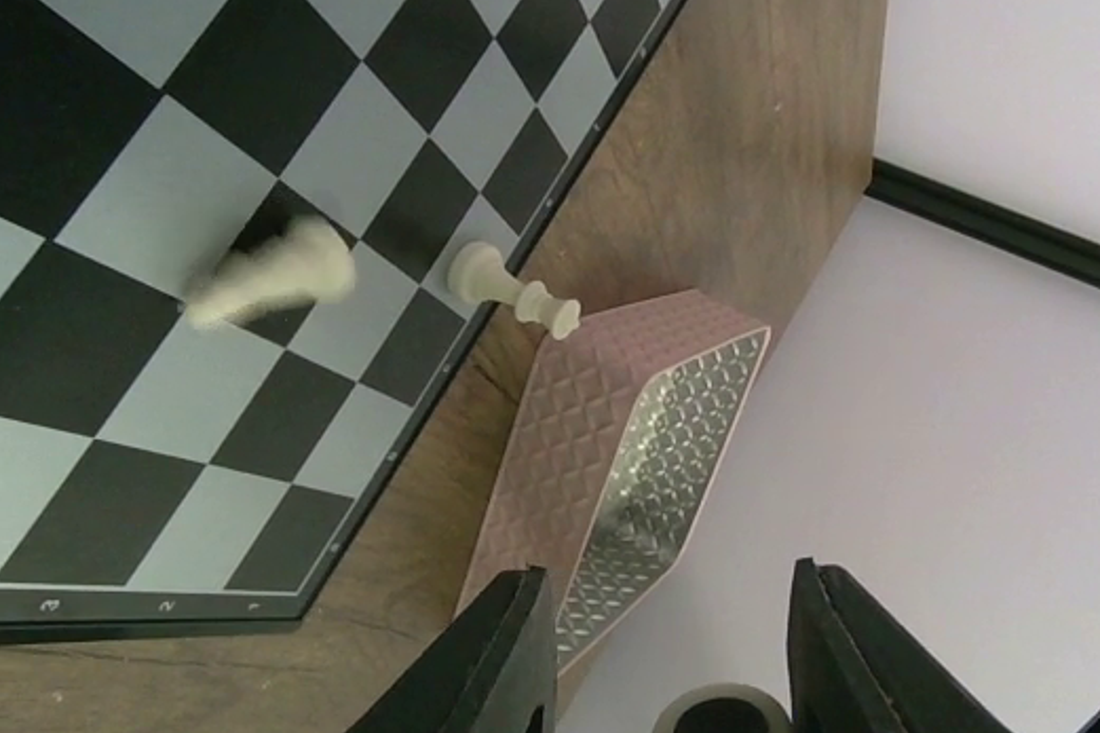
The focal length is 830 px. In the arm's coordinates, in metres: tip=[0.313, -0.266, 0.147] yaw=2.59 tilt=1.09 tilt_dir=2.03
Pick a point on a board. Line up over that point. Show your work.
Board: at (370, 13)
Where the gripper would land: (29, 214)
Error right in the picture ≈ 0.076 m
Error up in the picture ≈ -0.006 m (measured in the arm's xy plane; from this camera angle, the point appears above the landing spot)
Picture right, in the arm's axes = (cos(yaw), sin(yaw)) = (cos(2.59), sin(2.59)) = (-0.852, 0.524)
Picture up, in the arm's axes = (-sin(yaw), cos(yaw)) = (-0.524, -0.852)
Move = error right · picture right + error up · picture up = 0.076 · (-0.852, 0.524) + (-0.006) · (-0.524, -0.852) = (-0.062, 0.045) m
Target = tip + move = (0.313, -0.266) + (-0.062, 0.045) = (0.251, -0.221) m
Length of the move = √((-0.062)² + 0.045²) = 0.077 m
Lined up before moving (within 0.02 m)? 0.077 ≥ 0.02, so no
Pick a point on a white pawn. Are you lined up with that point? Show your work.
White pawn: at (478, 277)
Where the gripper would land: (29, 214)
Error right in the picture ≈ 0.077 m
Error up in the picture ≈ -0.091 m
Picture right, in the arm's axes = (cos(yaw), sin(yaw)) = (cos(2.59), sin(2.59)) = (-0.852, 0.524)
Picture up, in the arm's axes = (-sin(yaw), cos(yaw)) = (-0.524, -0.852)
Move = error right · picture right + error up · picture up = 0.077 · (-0.852, 0.524) + (-0.091) · (-0.524, -0.852) = (-0.018, 0.118) m
Target = tip + move = (0.313, -0.266) + (-0.018, 0.118) = (0.295, -0.148) m
Length of the move = √((-0.018)² + 0.118²) = 0.119 m
Lined up (within 0.02 m)? 0.119 ≥ 0.02, so no
